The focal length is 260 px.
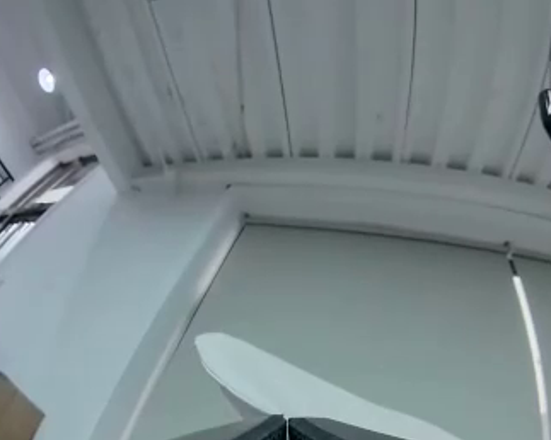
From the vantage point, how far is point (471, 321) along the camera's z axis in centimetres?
94.0

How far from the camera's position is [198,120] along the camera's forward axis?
1787 mm

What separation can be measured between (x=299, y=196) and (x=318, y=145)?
0.354 m

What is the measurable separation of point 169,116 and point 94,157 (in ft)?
13.320

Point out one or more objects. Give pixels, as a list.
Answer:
- cushion (258, 376)

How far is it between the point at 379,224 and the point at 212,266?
1012 mm

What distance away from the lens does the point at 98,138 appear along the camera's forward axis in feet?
5.841

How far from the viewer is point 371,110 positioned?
1433 mm

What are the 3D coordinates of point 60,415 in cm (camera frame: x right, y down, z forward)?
(-90.8, 72.9, 67.0)

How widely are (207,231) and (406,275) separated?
1098 mm

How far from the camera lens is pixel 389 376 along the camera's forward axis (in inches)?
32.42

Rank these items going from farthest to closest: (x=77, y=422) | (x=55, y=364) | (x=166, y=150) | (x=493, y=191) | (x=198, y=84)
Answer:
1. (x=166, y=150)
2. (x=198, y=84)
3. (x=493, y=191)
4. (x=55, y=364)
5. (x=77, y=422)

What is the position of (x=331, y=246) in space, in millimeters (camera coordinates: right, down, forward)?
(322, 145, 1458)

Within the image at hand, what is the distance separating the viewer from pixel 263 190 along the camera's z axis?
5.609 feet

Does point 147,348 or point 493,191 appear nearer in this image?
point 147,348

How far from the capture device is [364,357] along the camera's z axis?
2.974 feet

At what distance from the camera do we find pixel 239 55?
56.92 inches

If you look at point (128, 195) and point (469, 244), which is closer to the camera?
point (469, 244)
